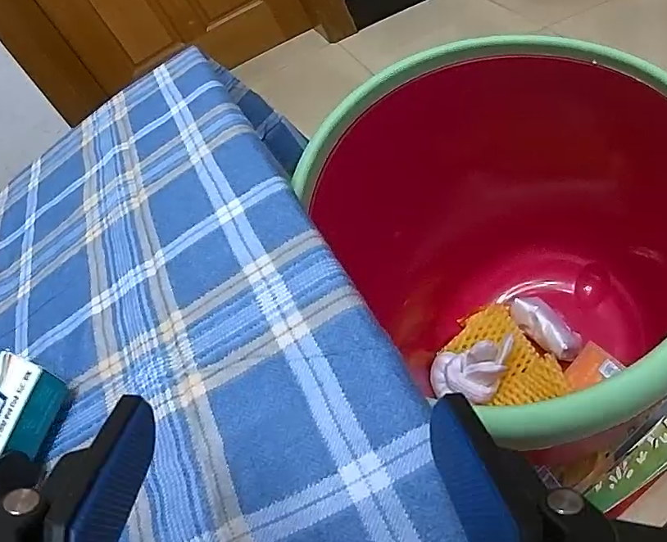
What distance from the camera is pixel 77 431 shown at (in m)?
0.200

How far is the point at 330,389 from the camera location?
168 millimetres

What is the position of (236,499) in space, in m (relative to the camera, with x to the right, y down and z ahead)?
(-0.032, 0.077, 0.155)

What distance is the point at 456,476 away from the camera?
99 millimetres

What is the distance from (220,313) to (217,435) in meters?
0.055

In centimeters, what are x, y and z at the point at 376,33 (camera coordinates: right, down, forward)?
(15.0, -76.7, 149.5)

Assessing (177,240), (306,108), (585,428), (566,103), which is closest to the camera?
(585,428)

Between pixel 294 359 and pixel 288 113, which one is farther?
pixel 288 113

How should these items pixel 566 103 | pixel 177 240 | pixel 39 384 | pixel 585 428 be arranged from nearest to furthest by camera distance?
pixel 585 428 < pixel 39 384 < pixel 177 240 < pixel 566 103

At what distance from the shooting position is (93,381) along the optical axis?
21.4 cm

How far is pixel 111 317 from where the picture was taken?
237 millimetres

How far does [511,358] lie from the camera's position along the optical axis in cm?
37.6

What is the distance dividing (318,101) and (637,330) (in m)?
1.171

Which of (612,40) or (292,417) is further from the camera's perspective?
(612,40)

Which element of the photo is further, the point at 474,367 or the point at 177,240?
the point at 474,367

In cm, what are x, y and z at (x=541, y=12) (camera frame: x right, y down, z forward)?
(63.0, -75.9, 126.0)

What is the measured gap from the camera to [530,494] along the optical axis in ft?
0.256

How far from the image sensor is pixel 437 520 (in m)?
0.129

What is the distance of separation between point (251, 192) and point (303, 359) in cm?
10.5

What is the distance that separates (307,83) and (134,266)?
1.336 m

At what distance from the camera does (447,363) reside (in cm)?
39.5

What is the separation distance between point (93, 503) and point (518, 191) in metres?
0.371

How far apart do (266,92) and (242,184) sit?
1.376 metres
